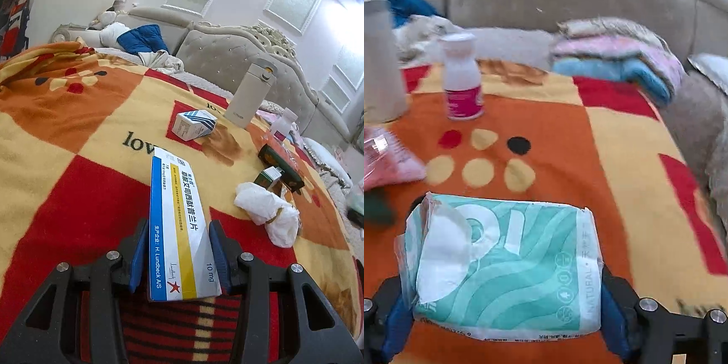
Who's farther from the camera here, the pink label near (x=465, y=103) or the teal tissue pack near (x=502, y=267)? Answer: pink label
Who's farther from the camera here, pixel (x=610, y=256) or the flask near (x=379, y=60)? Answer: flask near (x=379, y=60)
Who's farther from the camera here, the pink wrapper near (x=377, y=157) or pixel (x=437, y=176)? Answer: pixel (x=437, y=176)
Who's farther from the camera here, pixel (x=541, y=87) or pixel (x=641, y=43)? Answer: pixel (x=641, y=43)
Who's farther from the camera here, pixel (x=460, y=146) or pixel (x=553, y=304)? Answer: pixel (x=460, y=146)
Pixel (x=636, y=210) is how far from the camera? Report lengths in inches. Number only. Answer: 8.9
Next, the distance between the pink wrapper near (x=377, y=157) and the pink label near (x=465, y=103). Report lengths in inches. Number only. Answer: 5.5
